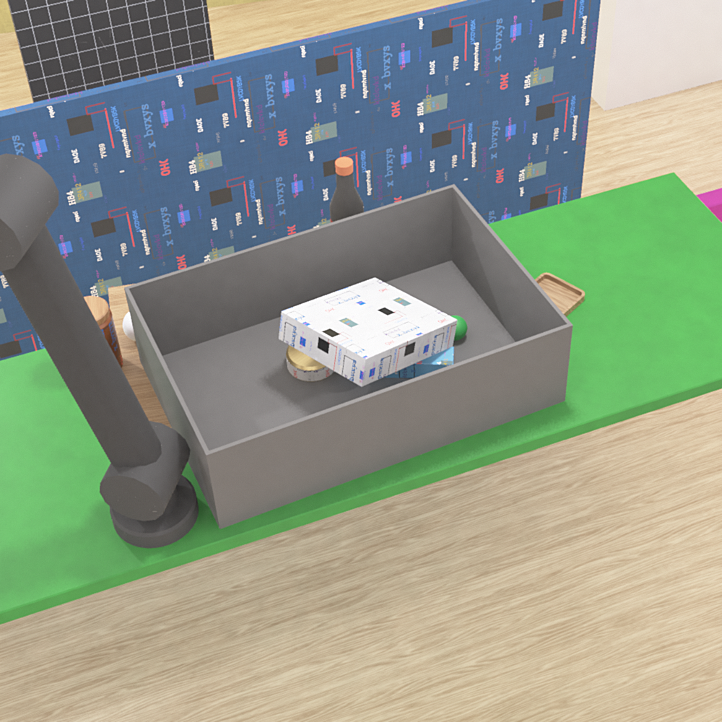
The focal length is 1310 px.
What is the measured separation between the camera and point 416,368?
85.41 inches

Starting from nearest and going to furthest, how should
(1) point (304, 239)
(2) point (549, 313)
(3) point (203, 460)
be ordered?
(3) point (203, 460)
(2) point (549, 313)
(1) point (304, 239)

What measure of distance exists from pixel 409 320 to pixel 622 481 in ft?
4.061

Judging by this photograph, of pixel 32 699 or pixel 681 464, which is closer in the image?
pixel 32 699

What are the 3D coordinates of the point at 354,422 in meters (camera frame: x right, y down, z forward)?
(-0.010, 0.092, 1.953)

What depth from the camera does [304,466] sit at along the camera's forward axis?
1.970 metres

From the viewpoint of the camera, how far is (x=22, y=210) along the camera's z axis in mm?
1590

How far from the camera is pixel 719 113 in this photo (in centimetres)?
425.1

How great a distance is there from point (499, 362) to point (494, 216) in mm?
1021

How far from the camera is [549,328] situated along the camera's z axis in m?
2.094

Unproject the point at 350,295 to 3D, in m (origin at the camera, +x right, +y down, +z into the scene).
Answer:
(-0.017, -0.109, 2.188)

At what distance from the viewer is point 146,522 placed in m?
1.954

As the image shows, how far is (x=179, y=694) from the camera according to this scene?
2.814 m

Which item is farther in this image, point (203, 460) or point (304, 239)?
point (304, 239)

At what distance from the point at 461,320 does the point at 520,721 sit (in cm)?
98.1

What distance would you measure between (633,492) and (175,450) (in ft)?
5.096

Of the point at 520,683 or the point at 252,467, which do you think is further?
the point at 520,683

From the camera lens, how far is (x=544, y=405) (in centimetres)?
212.7

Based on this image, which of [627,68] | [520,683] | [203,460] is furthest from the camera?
[627,68]

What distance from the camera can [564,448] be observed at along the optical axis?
326.6 cm

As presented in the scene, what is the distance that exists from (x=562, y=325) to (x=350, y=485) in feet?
1.355

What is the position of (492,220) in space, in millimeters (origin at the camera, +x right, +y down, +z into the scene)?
(297, -318, 2973)

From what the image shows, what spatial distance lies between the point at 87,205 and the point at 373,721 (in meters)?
1.213
